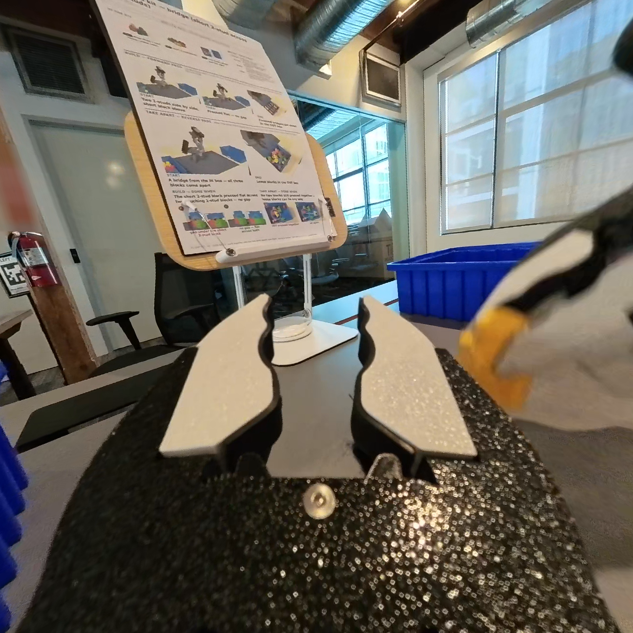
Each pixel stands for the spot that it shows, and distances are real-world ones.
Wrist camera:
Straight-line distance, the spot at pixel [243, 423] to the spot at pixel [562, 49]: 472 centimeters.
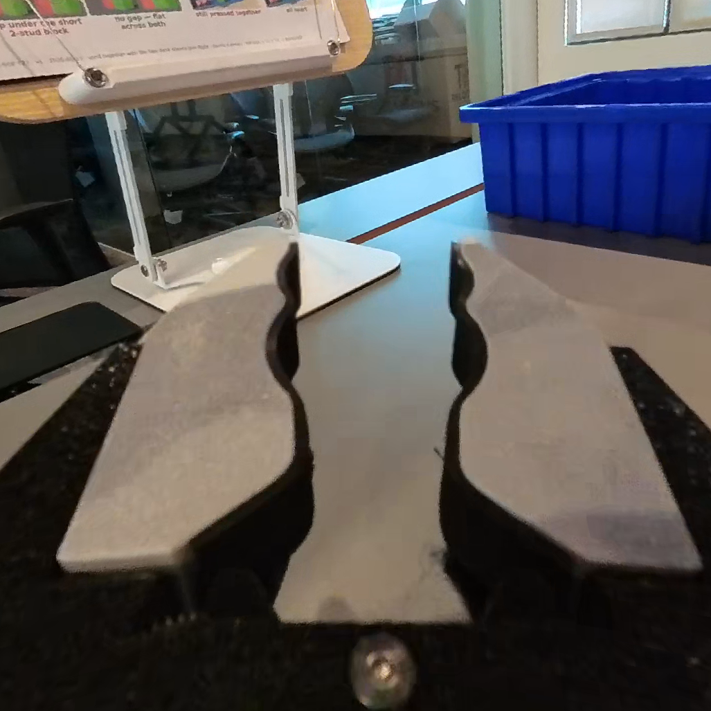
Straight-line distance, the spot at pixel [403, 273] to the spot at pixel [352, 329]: 9 centimeters.
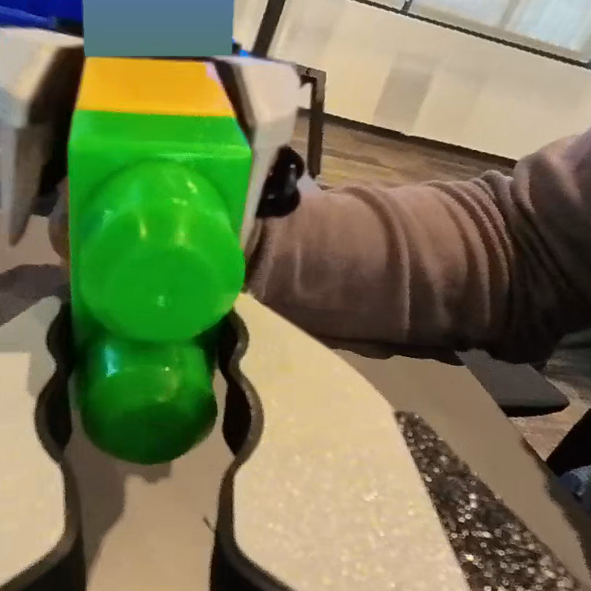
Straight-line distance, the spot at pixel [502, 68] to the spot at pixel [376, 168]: 144 centimeters.
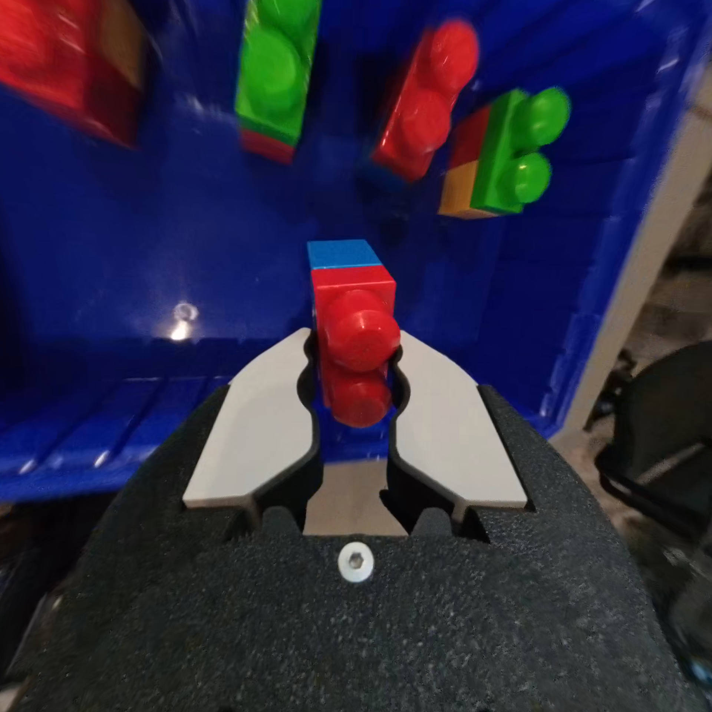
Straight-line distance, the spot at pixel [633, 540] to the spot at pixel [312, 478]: 325 centimeters.
